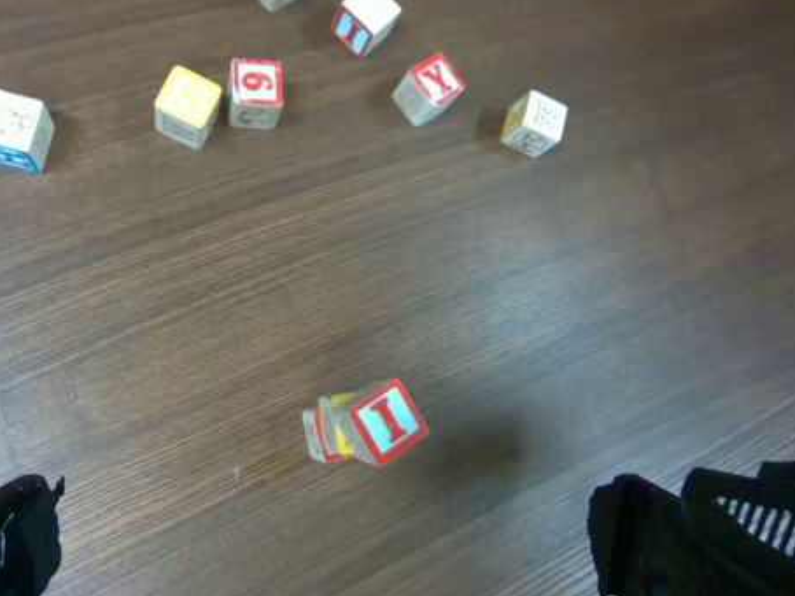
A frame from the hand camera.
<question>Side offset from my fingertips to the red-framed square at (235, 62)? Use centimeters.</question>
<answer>5.8 left</answer>
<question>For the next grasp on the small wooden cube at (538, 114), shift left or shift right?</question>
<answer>right</answer>
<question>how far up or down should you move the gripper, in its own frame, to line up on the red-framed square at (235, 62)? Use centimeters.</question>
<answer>5.2 up</answer>
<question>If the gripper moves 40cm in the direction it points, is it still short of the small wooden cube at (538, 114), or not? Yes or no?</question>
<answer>No</answer>
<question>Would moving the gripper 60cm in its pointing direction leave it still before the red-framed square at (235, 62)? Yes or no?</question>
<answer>No</answer>
